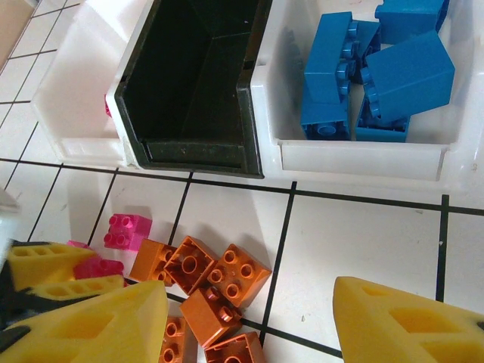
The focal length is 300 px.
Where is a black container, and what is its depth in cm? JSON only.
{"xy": [184, 100], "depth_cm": 29.6}
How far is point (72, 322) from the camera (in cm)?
6.9
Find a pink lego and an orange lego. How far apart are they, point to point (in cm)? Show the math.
Pink lego: pixel (128, 228), depth ≈ 26.1 cm
Orange lego: pixel (239, 276), depth ≈ 20.4 cm
Offset across the image ≈ 10.0 cm
Depth offset = 26.1 - 20.4 = 5.7 cm
Straight-line distance = sqrt(offset across the image^2 + depth offset^2) = sqrt(10.0^2 + 5.7^2) = 11.5 cm
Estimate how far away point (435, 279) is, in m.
0.175
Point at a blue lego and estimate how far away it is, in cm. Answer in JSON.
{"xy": [405, 19], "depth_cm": 21.2}
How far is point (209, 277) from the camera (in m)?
0.208
